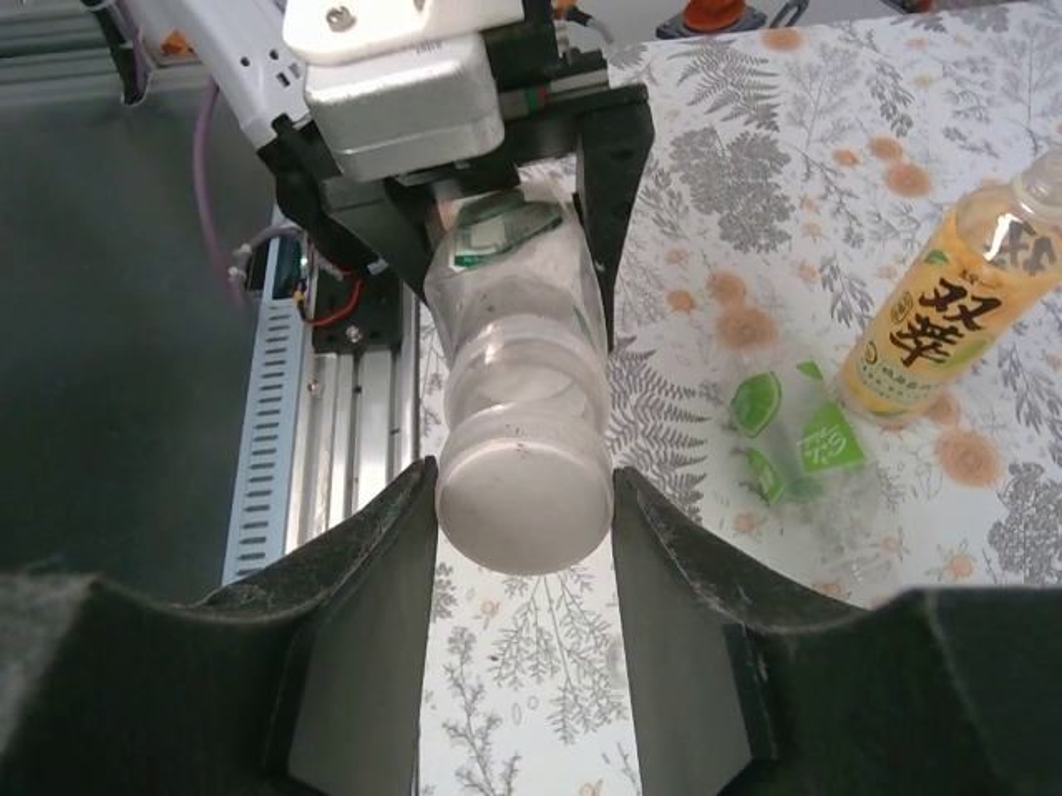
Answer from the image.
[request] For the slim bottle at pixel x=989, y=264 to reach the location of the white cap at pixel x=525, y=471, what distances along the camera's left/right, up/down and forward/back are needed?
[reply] 8.8 in to the left, 3.1 in down and 7.1 in back
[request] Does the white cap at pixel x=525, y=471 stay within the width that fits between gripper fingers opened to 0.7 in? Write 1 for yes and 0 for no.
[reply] 0
